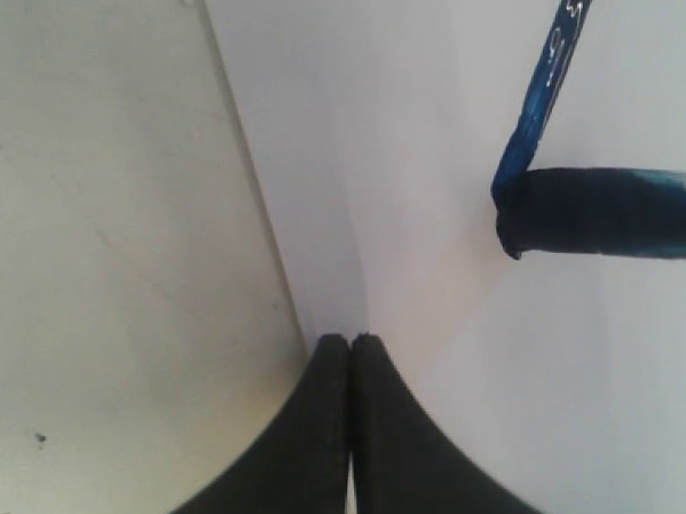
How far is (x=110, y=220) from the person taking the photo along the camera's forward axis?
0.326ft

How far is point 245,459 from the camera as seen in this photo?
0.07 metres

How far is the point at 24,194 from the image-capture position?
93mm

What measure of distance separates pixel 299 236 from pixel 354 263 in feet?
0.05

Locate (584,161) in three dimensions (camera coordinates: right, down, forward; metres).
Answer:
(0.064, -0.025, 0.149)

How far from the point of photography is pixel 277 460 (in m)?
0.07

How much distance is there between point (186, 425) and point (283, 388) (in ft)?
0.07

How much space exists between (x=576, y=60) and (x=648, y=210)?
0.137ft

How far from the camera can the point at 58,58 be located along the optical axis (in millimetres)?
91

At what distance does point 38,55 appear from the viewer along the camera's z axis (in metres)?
0.09

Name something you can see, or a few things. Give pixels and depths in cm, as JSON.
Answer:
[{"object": "paper", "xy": [436, 149], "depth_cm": 12.7}]

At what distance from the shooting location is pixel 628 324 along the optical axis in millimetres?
170

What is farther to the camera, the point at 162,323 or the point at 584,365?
the point at 584,365

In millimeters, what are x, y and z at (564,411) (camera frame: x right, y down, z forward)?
(63, 44, 164)

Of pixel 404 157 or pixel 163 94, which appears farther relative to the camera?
pixel 404 157

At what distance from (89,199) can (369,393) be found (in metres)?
0.06

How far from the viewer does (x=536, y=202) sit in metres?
0.14
